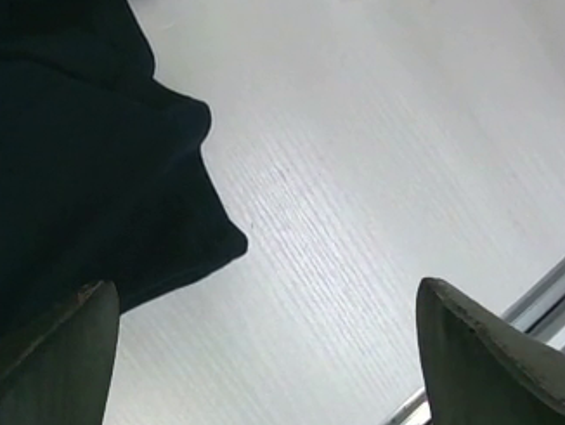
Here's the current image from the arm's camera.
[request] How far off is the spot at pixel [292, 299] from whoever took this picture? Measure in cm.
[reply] 35.3 cm.
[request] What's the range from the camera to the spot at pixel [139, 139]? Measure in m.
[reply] 0.307 m.
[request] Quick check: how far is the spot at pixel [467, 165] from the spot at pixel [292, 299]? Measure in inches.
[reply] 5.3 in.
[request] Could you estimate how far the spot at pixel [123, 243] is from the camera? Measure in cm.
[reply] 31.2 cm.
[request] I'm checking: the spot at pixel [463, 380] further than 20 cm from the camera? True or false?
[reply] False.
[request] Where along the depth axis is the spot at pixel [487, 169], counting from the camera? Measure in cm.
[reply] 40.3 cm.
